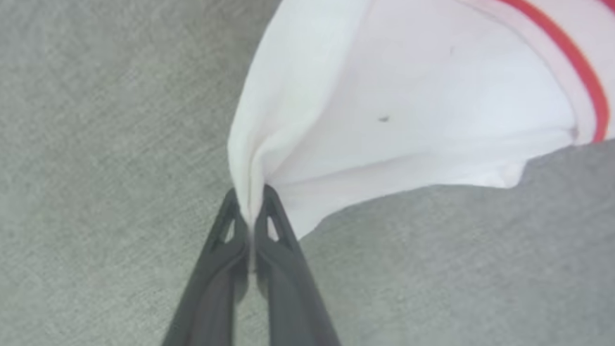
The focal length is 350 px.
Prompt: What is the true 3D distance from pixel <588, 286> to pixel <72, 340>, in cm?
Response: approx. 24.3 cm

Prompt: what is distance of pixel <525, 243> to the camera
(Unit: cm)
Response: approx. 15.2 cm

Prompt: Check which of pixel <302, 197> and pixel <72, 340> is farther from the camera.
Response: pixel <72, 340>

